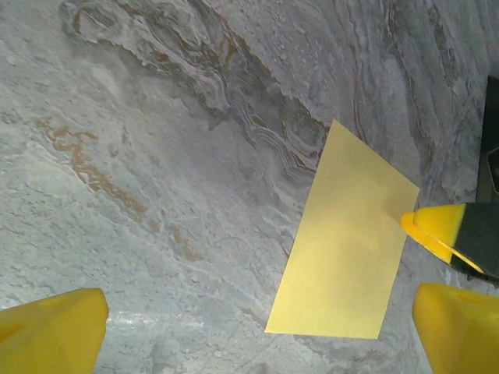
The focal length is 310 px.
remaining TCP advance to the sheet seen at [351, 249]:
19.3 cm.
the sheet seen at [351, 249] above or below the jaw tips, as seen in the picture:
Above.
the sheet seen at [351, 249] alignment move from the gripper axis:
Right 9.9 cm, down 12.5 cm.
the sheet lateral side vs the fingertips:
Right.
